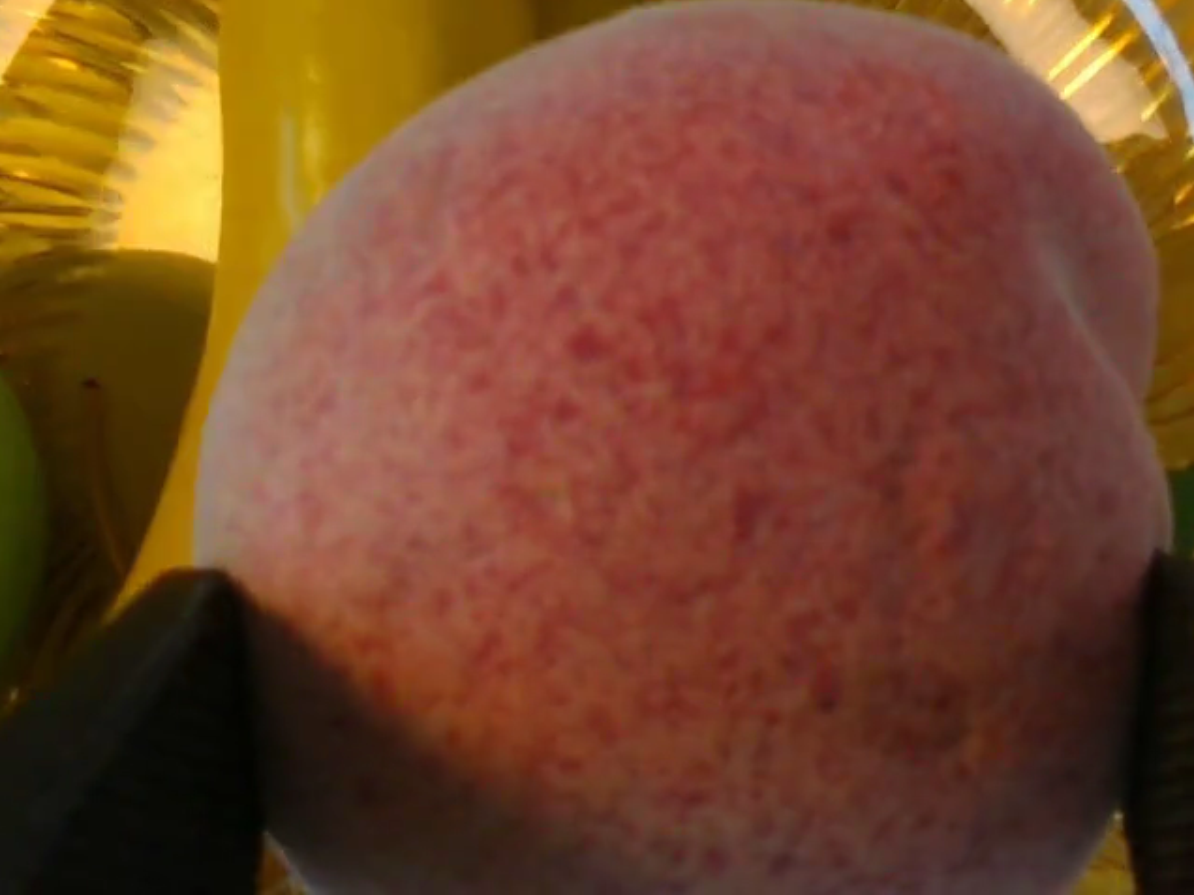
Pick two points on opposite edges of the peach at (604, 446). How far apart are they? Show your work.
Actual size ≈ 6.2 cm
Opposite edges: (203, 446), (1153, 446)
Size in the image = 1153 - 203 = 950 px
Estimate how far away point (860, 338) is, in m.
0.101
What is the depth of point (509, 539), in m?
0.097
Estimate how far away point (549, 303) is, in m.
0.100
